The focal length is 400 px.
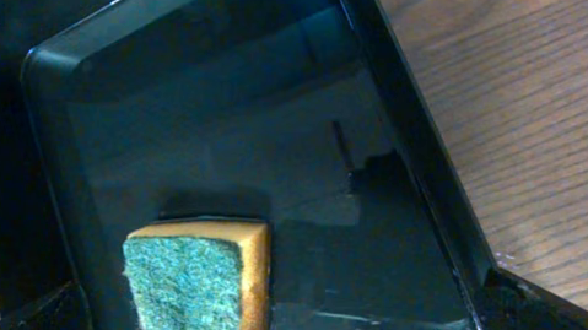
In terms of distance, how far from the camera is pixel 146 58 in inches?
7.66

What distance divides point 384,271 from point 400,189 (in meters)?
0.035

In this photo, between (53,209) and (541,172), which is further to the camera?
(53,209)

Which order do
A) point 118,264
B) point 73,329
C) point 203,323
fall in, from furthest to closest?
point 118,264 > point 203,323 > point 73,329

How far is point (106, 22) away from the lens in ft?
0.657

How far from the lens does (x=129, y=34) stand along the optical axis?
0.647 ft

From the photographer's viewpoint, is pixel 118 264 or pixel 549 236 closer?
pixel 549 236

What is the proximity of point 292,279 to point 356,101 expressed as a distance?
0.270ft

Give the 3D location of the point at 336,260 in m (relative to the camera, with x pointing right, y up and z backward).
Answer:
(0.018, -0.041, -0.172)

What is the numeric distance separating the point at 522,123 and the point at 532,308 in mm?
106

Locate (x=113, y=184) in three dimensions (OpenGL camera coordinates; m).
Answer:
(-0.091, -0.010, -0.196)

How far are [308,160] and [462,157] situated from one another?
63mm

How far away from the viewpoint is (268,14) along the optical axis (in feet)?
0.598

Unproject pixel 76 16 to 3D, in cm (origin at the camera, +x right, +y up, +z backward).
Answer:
(-11.2, 7.7, -19.8)

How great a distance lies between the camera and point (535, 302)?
76mm

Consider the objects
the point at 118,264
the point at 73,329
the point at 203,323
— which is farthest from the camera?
the point at 118,264

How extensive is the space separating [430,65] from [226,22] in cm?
9.4

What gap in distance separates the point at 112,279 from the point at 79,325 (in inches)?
4.40

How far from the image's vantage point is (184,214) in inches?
7.37

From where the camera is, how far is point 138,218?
19.2 centimetres

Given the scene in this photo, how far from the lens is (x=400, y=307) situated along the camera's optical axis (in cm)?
16.5

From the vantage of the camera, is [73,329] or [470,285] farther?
[470,285]

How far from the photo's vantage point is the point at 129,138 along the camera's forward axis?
0.640 feet
